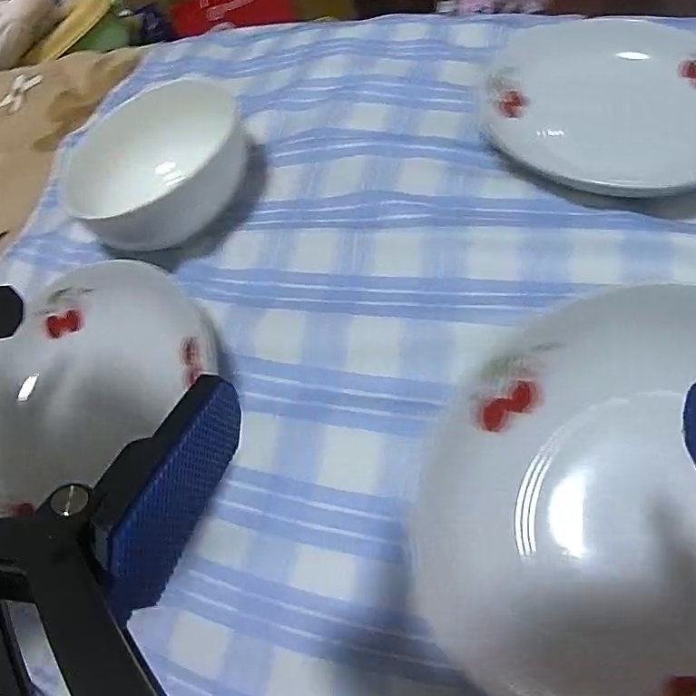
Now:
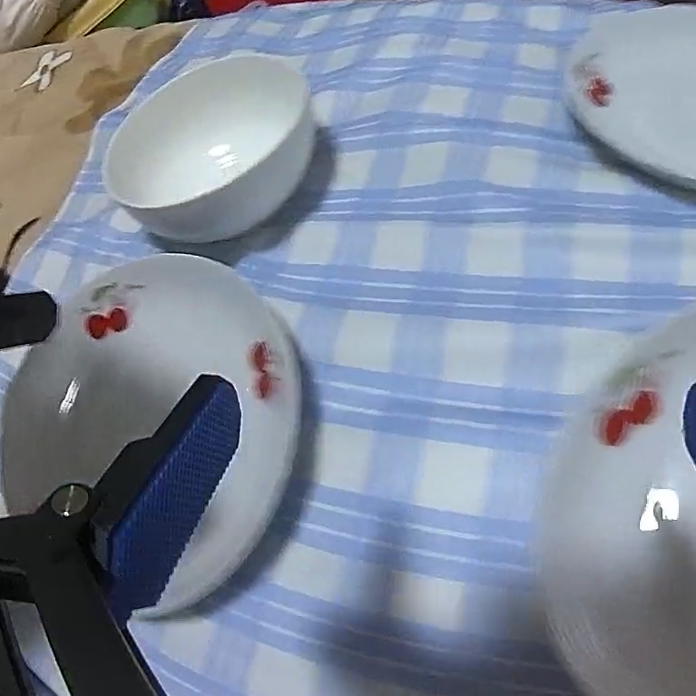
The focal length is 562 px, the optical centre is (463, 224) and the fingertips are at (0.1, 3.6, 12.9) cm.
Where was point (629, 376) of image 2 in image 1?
[503, 366]
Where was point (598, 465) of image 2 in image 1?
[477, 451]
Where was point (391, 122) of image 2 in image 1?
[319, 138]
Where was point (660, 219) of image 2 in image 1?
[555, 220]
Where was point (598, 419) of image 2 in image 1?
[475, 407]
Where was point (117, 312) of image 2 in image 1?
[71, 314]
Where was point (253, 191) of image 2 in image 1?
[190, 202]
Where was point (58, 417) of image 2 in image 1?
[17, 409]
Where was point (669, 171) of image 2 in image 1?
[568, 175]
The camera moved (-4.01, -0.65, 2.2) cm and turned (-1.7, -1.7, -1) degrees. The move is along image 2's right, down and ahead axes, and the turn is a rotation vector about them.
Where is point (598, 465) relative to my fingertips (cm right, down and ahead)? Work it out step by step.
In image 1: (477, 451)
Lens distortion: too large to triangulate
Estimated depth: about 18.9 cm
Right of the camera: about 5.0 cm
Down from the camera: about 8.9 cm
From the fingertips = (right, down, depth) - fingertips = (5.0, 8.9, 18.9) - (0.1, 3.6, 12.9) = (4.9, 5.3, 6.0) cm
Between the fingers? no
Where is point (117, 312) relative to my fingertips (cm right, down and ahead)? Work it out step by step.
In image 1: (71, 314)
Lens distortion: too large to triangulate
Estimated depth: about 27.0 cm
Right of the camera: about -19.5 cm
Down from the camera: about 5.0 cm
From the fingertips = (right, down, depth) - fingertips = (-19.5, 5.0, 27.0) - (0.1, 3.6, 12.9) = (-19.6, 1.4, 14.1) cm
Between the fingers? no
